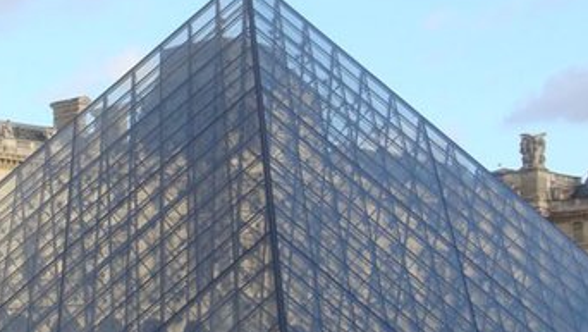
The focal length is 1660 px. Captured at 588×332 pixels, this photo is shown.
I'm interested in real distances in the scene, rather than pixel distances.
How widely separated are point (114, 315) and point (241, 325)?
2.42m

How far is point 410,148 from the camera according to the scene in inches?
1143

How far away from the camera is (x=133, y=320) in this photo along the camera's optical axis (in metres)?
24.1

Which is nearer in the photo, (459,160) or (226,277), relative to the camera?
(226,277)

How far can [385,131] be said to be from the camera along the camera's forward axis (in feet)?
94.6

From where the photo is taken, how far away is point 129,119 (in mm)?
28617

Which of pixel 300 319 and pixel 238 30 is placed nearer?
pixel 300 319

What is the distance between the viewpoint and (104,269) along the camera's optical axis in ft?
83.6

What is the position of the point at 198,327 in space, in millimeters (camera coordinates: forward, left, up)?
(23129, 1324, -2245)

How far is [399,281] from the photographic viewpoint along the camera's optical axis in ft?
82.3

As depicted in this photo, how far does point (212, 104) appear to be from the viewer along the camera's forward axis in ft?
89.5

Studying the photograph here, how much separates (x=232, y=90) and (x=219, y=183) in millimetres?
2367

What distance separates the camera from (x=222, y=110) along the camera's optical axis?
88.2 feet

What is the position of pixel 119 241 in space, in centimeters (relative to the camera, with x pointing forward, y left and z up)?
(2584, 271, -118)

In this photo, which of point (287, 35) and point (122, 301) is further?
point (287, 35)

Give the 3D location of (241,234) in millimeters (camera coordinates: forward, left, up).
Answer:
(24398, 767, -1006)

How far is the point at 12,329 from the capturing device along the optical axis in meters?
25.9

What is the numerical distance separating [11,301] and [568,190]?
55322 millimetres

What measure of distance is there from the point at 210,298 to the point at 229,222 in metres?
1.54

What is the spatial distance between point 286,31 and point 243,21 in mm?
863

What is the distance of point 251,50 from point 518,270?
5707 mm
